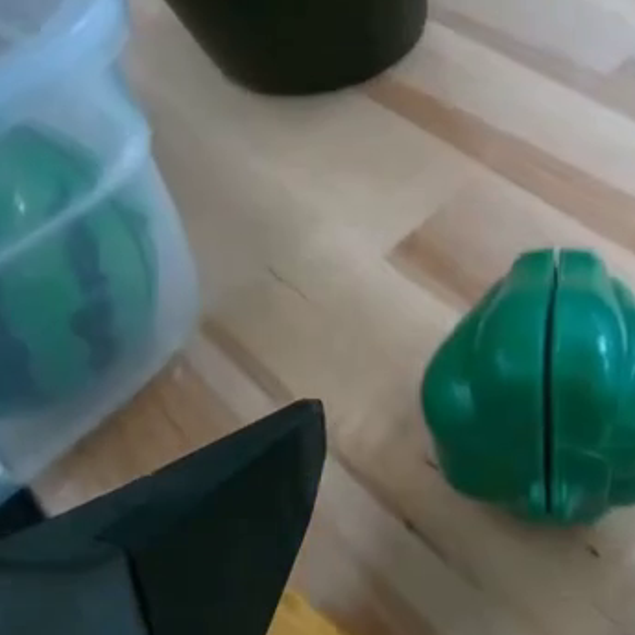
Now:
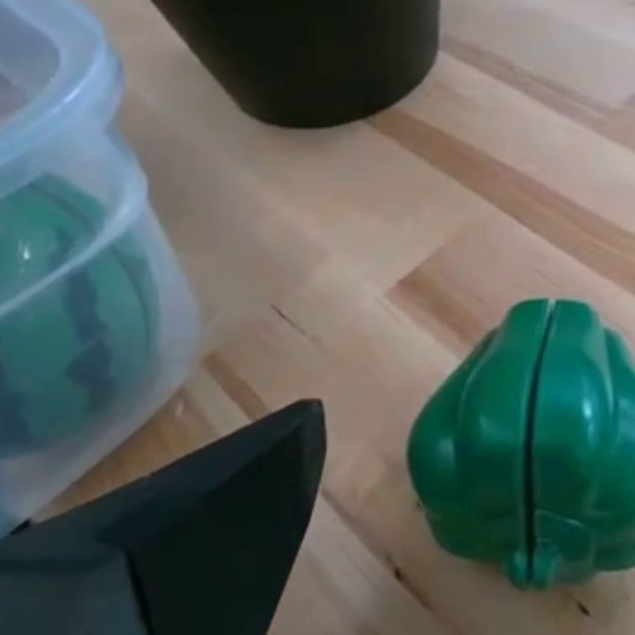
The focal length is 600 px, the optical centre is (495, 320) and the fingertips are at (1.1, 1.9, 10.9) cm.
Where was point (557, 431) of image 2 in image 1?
[574, 365]
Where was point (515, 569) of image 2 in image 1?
[534, 502]
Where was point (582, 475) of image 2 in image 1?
[599, 408]
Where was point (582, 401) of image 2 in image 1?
[597, 337]
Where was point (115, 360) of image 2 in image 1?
[117, 317]
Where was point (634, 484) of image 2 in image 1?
out of view
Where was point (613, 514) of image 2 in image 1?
[629, 446]
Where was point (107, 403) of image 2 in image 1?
[110, 361]
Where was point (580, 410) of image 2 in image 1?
[596, 346]
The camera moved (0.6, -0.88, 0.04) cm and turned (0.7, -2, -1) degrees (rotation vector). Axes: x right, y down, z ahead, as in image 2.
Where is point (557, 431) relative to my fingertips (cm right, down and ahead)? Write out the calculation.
Match in image 1: (574, 365)
Lens distortion: small
Without the rotation = (574, 365) rotated by (-0.7, 2, 1) degrees = (595, 374)
Disparity in y = 374 - 431 = -57 px
Pixels from centre = 374 - 320 = 54 px
Depth = (focal length * move down - pixels from centre * move ahead) / disparity = (600 * (-0.88) - 54 * 0.04) / (-57) = (-528 - 2.16) / (-57) = -530.16 / (-57) = 9.3 cm
Right of the camera = (x - centre x) * depth / focal length = (557 - 495) * 9.3 / 600 = 1.0 cm
Down from the camera = (y - centre y) * depth / focal length = (431 - 320) * 9.3 / 600 = 1.7 cm
Offset = (right, down, depth) - fingertips = (1.0, 1.7, 9.3) - (1.1, 1.9, 10.9) = (-0.1, -0.2, -1.6) cm
Is that point where the fingertips would close? yes
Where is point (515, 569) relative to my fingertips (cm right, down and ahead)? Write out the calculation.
Match in image 1: (534, 502)
Lens distortion: small
Without the rotation = (534, 502) rotated by (-0.7, 2, 1) degrees = (552, 511)
Disparity in y = 511 - 569 = -58 px
Pixels from centre = 511 - 320 = 191 px
Depth = (focal length * move down - pixels from centre * move ahead) / disparity = (600 * (-0.88) - 191 * 0.04) / (-58) = (-528 - 7.64) / (-58) = -535.64 / (-58) = 9.2 cm
Right of the camera = (x - centre x) * depth / focal length = (515 - 495) * 9.2 / 600 = 0.3 cm
Down from the camera = (y - centre y) * depth / focal length = (569 - 320) * 9.2 / 600 = 3.8 cm
Offset = (right, down, depth) - fingertips = (0.3, 3.8, 9.2) - (1.1, 1.9, 10.9) = (-0.8, 1.9, -1.7) cm
Is that point where the fingertips would close? maybe
